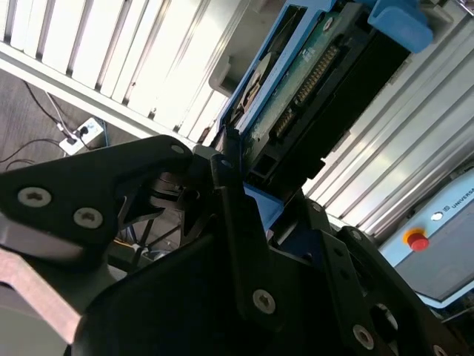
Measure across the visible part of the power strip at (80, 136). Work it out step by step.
Physical size ≈ 7.6 cm
Edges: (76, 130), (86, 144)
Size in the image = sqrt((86 - 76)^2 + (144 - 130)^2) = 17 px
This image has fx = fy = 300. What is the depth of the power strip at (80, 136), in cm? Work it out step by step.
Distance from the camera = focal length * physical size / size in the image = 300 * 7.6 / 17 = 134.1 cm
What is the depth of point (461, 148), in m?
0.445
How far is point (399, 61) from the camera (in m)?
0.100
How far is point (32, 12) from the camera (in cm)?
35.7
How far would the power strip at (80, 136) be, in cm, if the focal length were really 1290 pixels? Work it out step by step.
Distance from the camera = focal length * physical size / size in the image = 1290 * 7.6 / 17 = 576.7 cm
